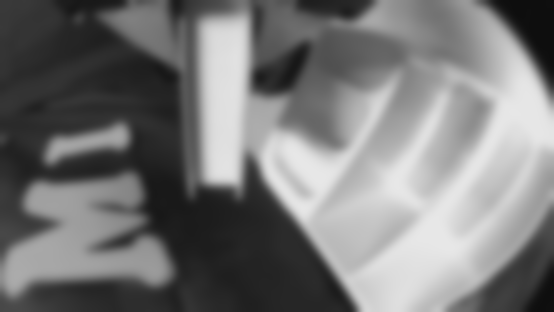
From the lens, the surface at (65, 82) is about 738 mm away.
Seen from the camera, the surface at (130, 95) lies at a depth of 837 mm.
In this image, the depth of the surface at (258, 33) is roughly 98 mm.
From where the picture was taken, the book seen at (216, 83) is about 111 mm away.
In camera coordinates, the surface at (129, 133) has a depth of 620 mm.
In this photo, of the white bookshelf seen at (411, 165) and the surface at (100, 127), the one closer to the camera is the white bookshelf seen at (411, 165).
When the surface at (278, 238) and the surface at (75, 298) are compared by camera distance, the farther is the surface at (278, 238).
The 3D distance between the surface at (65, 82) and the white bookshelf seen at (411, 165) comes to 1301 mm.
